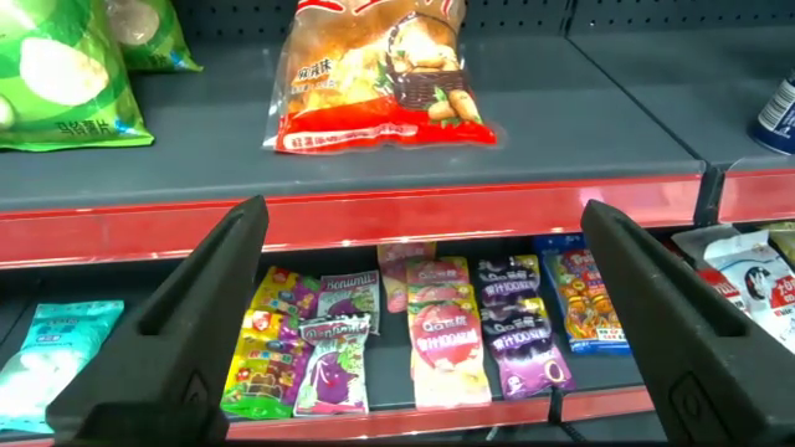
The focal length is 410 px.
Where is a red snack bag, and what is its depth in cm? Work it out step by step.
Position in the image: (370, 91)
Edges: (277, 76), (466, 76)
Size in pixels = 466 - 277 = 189 px
True size ≈ 15.2 cm
Depth = focal length × true size / size in pixels = 410 × 15.2 / 189 = 33.0 cm
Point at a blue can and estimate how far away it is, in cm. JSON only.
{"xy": [772, 130], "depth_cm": 33.8}
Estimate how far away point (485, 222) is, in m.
0.307
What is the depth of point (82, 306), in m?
0.739
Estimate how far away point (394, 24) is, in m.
0.313
